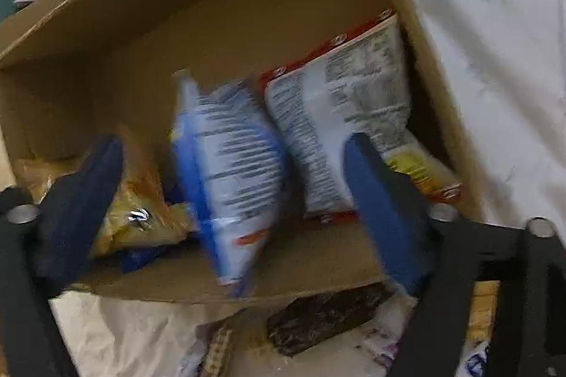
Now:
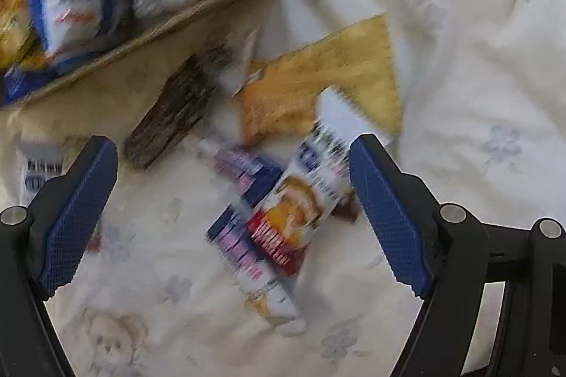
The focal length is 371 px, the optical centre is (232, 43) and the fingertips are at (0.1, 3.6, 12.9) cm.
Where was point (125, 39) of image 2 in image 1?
[293, 244]
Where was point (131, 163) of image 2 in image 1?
[281, 348]
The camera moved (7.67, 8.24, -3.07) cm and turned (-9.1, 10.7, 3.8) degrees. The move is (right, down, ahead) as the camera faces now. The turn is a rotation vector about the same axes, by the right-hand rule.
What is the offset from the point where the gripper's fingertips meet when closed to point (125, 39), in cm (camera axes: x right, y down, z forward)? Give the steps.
Same point in image 1: (293, 244)
Lens distortion: too large to triangulate
Estimated depth ≈ 26.2 cm
Right of the camera ≈ -7.8 cm
Down from the camera ≈ -0.3 cm
From the fingertips = (right, down, depth) − fingertips = (-7.8, -0.3, 26.2) − (0.1, 3.6, 12.9) = (-7.9, -3.9, 13.3) cm
If I closed now, would that point be between the fingertips? no
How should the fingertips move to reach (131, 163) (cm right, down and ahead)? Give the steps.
Same point in image 1: (281, 348)
Lens distortion: too large to triangulate
Estimated depth ≈ 24.5 cm
Right of the camera ≈ -7.1 cm
Down from the camera ≈ 8.5 cm
From the fingertips = (right, down, depth) − fingertips = (-7.1, 8.5, 24.5) − (0.1, 3.6, 12.9) = (-7.2, 4.9, 11.6) cm
If I closed now, would that point be between the fingertips? no
